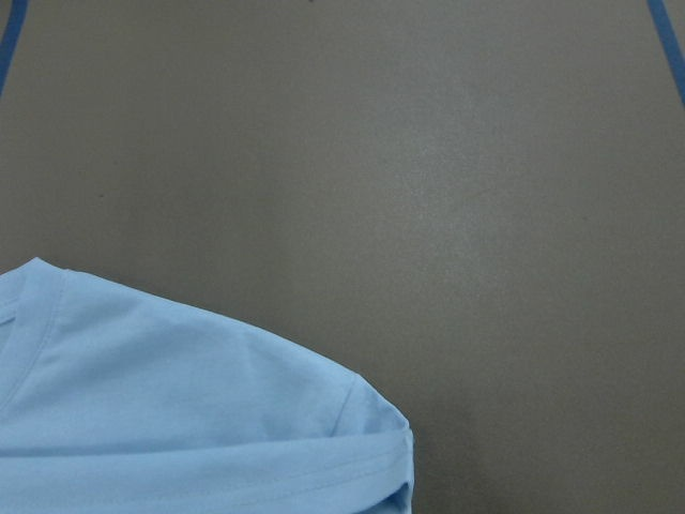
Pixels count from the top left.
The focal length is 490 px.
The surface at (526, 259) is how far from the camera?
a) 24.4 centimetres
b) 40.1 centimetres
a) 24.4 centimetres
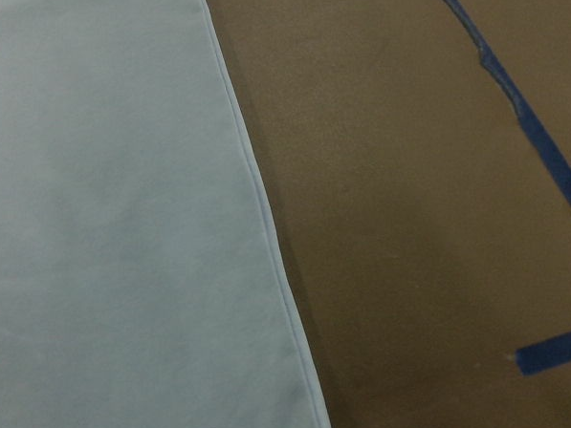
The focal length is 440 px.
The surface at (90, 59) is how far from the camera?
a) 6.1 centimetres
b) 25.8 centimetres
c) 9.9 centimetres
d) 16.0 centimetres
b) 25.8 centimetres
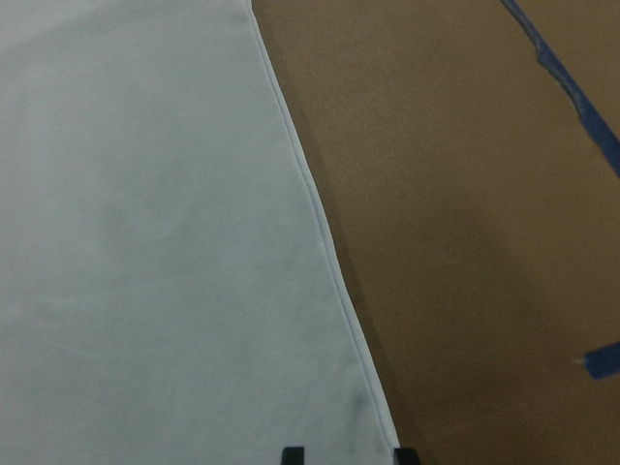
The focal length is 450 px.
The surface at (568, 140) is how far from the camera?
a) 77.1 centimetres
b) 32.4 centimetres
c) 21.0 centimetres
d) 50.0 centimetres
c) 21.0 centimetres
